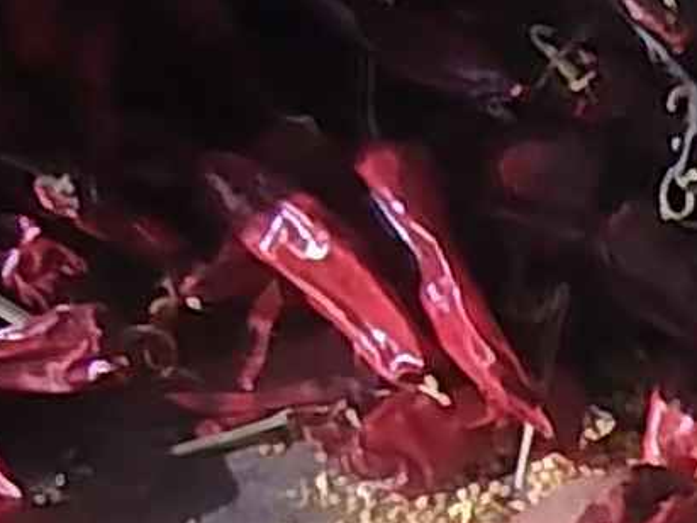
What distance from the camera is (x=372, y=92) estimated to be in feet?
1.36

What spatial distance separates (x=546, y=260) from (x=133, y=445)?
15.9cm

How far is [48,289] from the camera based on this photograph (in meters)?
0.42

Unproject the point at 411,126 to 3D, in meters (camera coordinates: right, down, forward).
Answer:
(0.021, -0.044, 0.409)

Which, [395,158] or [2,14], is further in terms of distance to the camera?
[2,14]

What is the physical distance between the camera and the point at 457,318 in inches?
14.54

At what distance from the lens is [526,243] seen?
0.39 meters

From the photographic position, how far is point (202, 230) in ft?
1.39

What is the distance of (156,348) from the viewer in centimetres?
40.6

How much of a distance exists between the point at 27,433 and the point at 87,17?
0.478ft

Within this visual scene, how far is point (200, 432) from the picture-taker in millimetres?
436

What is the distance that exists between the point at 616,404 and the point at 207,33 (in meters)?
0.19

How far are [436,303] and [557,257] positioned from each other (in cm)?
4.3

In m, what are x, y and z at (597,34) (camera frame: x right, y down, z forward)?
(0.083, -0.076, 0.415)

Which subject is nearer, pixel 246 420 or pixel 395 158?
pixel 395 158

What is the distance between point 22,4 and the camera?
0.43m

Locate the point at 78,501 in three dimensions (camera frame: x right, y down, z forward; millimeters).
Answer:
(-90, 81, 430)

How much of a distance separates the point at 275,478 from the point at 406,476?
1.85 inches

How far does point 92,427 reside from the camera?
0.45 m

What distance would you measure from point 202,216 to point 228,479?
0.09 m
